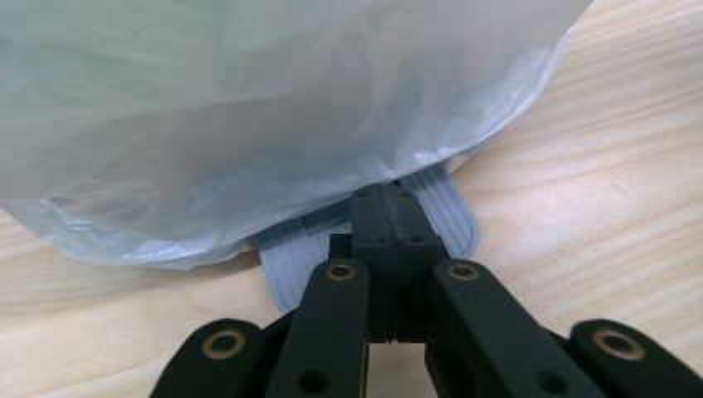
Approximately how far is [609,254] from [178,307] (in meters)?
0.143

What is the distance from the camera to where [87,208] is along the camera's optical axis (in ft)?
0.261

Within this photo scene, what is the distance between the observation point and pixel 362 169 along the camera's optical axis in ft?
0.327

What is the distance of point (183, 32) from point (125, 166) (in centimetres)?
4.2

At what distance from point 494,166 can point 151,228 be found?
11.9cm

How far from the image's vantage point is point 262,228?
103 millimetres

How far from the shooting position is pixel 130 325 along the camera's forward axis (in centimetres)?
12.2

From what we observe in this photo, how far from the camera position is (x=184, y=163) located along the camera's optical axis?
7.8 cm

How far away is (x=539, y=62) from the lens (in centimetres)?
9.0

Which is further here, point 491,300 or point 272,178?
point 272,178

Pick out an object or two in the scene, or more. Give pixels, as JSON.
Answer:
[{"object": "bin bag", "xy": [249, 106]}]

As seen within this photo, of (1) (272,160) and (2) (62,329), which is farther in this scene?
(2) (62,329)

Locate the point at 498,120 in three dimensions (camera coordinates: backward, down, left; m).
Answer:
(-0.097, -0.021, -0.039)

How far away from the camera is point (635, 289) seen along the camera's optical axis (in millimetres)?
105

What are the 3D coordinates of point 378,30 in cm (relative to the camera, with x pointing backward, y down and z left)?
(-6.1, -2.8, -0.5)

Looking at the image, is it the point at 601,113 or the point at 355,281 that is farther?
the point at 601,113

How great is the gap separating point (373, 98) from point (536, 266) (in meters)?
0.077

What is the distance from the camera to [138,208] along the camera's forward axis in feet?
0.278
